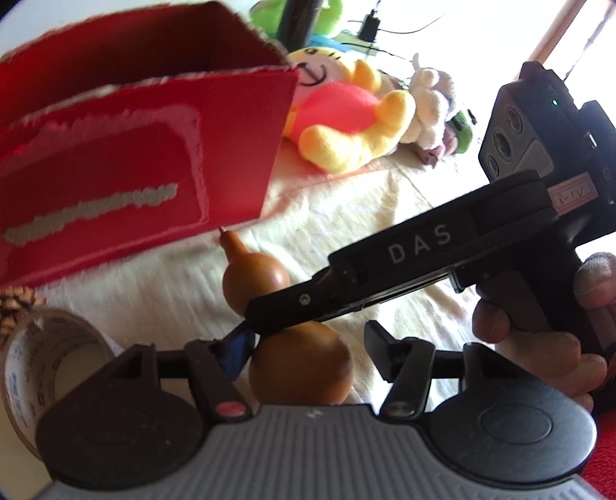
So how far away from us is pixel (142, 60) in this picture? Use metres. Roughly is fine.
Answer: 0.20 metres
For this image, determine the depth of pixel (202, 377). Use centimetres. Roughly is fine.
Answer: 7 centimetres
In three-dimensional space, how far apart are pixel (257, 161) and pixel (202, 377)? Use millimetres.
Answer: 137 millimetres
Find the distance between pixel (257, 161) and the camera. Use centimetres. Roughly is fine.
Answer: 17 centimetres
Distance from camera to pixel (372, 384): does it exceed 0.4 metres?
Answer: no
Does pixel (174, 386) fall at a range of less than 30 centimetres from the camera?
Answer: yes
